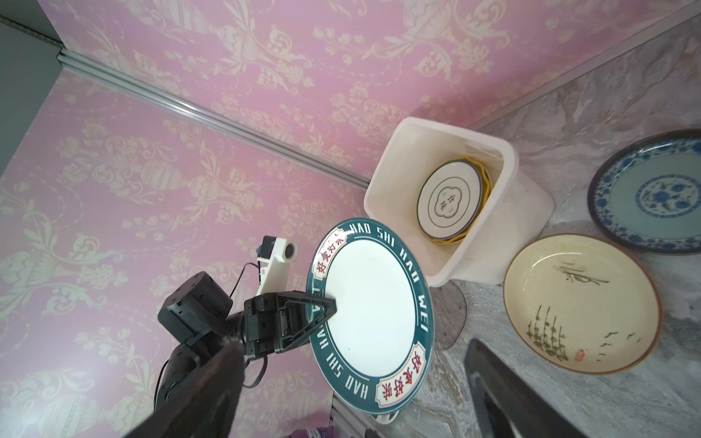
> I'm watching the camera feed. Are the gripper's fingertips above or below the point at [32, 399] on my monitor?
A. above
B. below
A.
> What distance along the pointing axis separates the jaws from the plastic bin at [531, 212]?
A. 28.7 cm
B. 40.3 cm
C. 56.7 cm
A.
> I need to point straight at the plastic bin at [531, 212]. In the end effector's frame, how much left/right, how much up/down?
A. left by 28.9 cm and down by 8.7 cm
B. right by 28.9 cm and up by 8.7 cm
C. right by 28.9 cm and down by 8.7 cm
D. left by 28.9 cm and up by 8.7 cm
C.
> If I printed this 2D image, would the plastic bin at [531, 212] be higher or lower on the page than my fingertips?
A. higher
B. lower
A.
